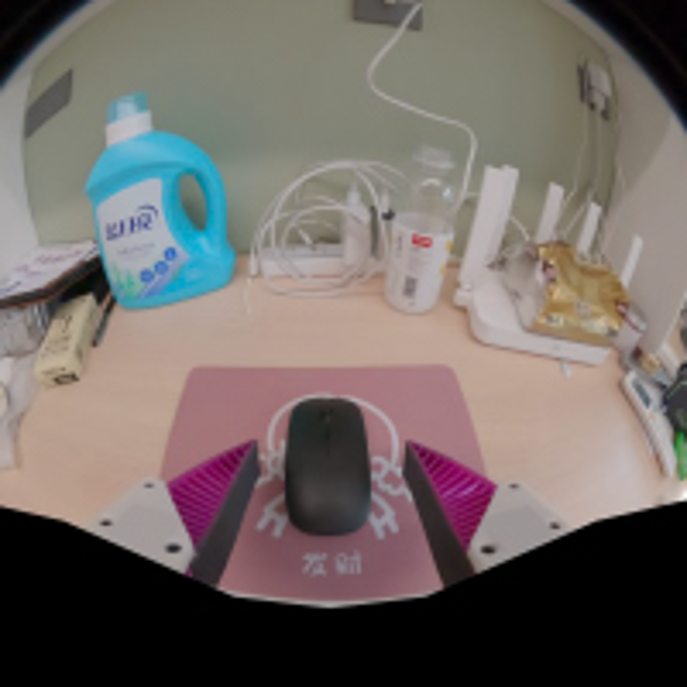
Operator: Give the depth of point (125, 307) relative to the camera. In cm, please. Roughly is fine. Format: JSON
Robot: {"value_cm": 32}
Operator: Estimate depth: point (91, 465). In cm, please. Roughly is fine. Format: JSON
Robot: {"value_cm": 18}
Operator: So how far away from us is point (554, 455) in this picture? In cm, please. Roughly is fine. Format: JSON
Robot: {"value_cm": 22}
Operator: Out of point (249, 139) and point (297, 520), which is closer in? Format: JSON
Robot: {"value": "point (297, 520)"}
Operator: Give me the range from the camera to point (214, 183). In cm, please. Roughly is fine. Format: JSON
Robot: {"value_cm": 29}
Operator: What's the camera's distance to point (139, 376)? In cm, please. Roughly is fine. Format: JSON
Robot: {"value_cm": 26}
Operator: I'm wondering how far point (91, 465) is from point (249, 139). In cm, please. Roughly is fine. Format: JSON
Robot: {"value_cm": 42}
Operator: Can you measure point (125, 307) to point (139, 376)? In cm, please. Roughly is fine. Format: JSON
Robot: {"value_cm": 13}
